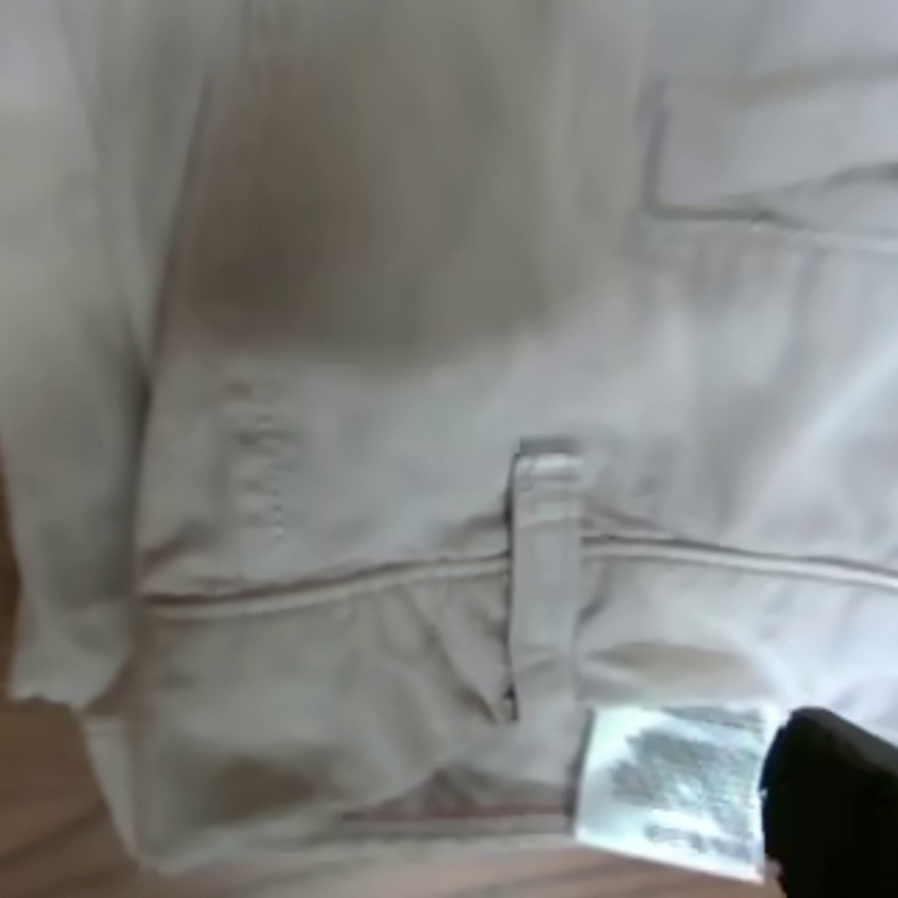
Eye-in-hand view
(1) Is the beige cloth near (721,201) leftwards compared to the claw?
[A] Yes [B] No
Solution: B
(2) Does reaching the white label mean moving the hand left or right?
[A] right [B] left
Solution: A
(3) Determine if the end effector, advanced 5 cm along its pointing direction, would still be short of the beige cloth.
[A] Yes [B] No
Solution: A
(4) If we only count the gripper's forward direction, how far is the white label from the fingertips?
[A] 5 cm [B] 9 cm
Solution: A
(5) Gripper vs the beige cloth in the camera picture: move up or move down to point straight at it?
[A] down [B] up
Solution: B
